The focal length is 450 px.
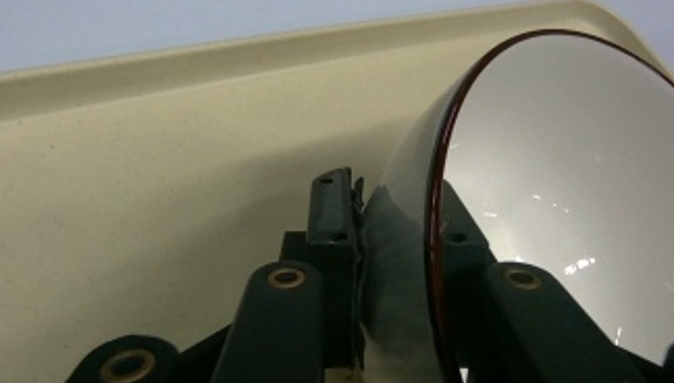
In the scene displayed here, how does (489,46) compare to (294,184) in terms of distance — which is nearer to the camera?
(294,184)

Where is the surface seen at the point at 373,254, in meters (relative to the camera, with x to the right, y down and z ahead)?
(0.007, 0.013, 0.090)

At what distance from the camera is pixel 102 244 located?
122 millimetres

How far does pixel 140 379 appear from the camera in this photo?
5.5cm

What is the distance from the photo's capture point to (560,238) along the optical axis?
169mm

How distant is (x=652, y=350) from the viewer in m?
0.152

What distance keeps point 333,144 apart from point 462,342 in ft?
0.346

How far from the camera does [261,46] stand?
0.163m

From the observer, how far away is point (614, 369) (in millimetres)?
52

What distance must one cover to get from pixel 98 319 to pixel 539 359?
10.5cm

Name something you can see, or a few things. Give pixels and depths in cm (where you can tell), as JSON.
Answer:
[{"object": "bowl", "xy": [600, 202]}, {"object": "tray", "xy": [102, 152], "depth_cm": 13.4}]

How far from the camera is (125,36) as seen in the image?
6.30 inches

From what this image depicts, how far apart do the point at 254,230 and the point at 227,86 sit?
0.056 meters

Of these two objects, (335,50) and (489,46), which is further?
(489,46)

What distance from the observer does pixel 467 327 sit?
71 mm

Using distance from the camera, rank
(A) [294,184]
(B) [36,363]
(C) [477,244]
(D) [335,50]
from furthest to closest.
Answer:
1. (D) [335,50]
2. (A) [294,184]
3. (B) [36,363]
4. (C) [477,244]

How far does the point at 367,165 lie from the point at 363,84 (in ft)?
0.129

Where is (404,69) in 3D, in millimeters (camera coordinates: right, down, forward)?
(30, -53, 199)
